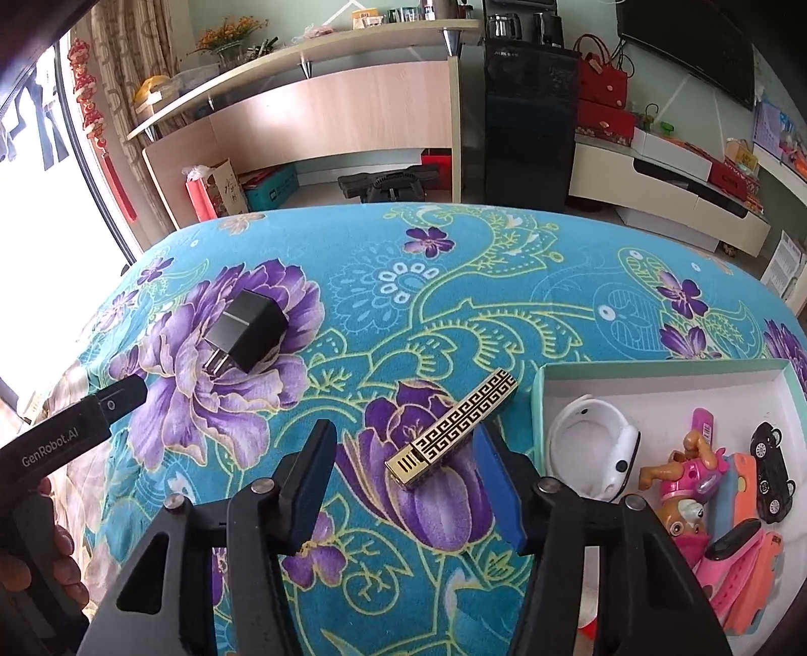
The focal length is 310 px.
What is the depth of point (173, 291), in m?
0.272
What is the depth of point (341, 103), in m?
0.966
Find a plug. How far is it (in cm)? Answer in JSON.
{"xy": [247, 336], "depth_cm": 18.9}
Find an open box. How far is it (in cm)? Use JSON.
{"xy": [540, 404], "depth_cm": 13.0}
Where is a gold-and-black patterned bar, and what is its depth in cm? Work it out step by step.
Position in the image: (454, 429)
Edge pixels: (443, 415), (463, 439)
Size in the image = sqrt((463 - 443)^2 + (439 - 415)^2) = 31 px
Real size ≈ 1.5 cm
Depth = focal length * real size / size in the image = 310 * 1.5 / 31 = 15.0 cm
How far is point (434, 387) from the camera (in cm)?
17.7
